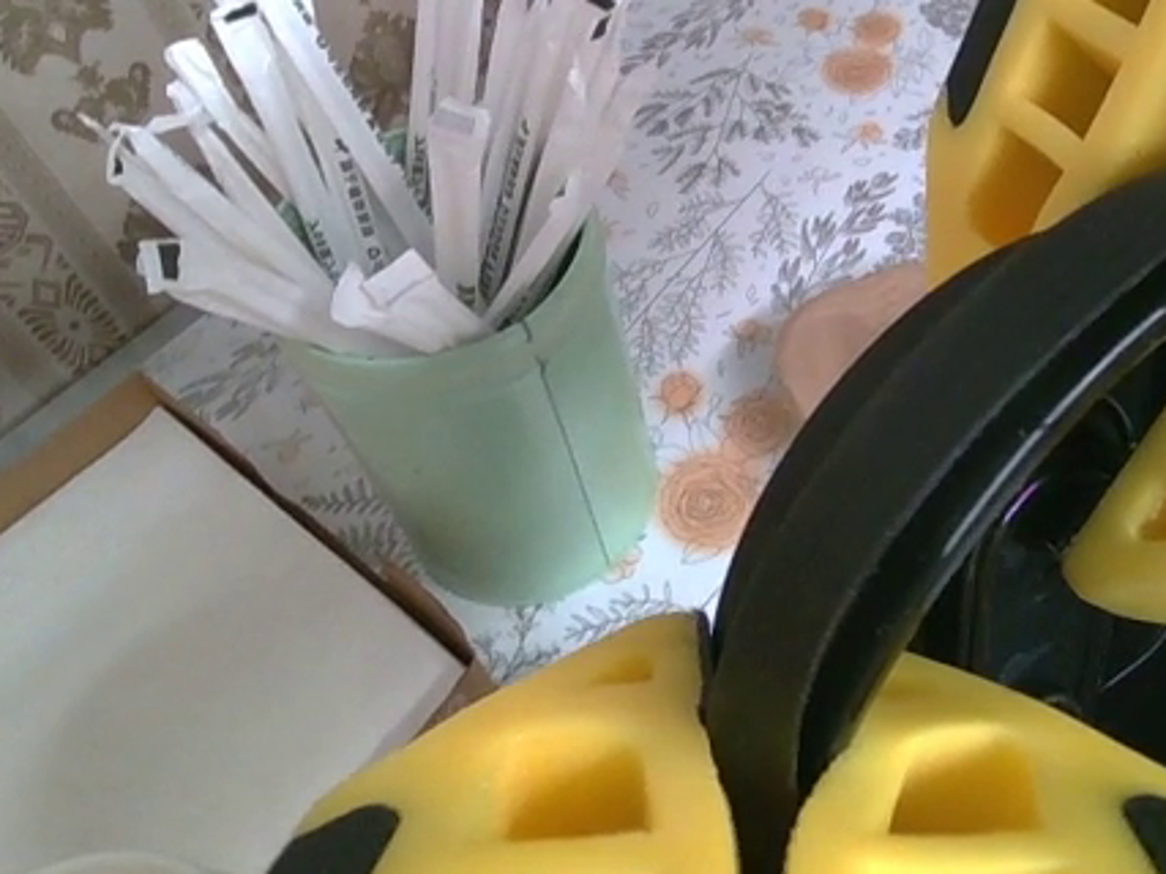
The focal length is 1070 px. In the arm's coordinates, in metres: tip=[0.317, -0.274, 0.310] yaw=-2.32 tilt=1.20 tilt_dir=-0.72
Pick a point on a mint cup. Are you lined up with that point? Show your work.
Mint cup: pixel (503, 449)
Where the gripper would land if it went straight down: (761, 683)
Error right in the picture ≈ -0.090 m
Error up in the picture ≈ 0.148 m
Picture right, in the arm's axes = (cos(yaw), sin(yaw)) = (cos(-2.32), sin(-2.32)) = (-0.681, -0.732)
Picture up, in the arm's axes = (-sin(yaw), cos(yaw)) = (0.732, -0.681)
Move = error right * picture right + error up * picture up = -0.090 * (-0.681, -0.732) + 0.148 * (0.732, -0.681) = (0.170, -0.035) m
Goal = tip + move = (0.317, -0.274) + (0.170, -0.035) = (0.487, -0.309) m
Length of the move = sqrt(0.170^2 + (-0.035)^2) = 0.174 m
Lined up (within 0.02 m)? 0.174 >= 0.02, so no
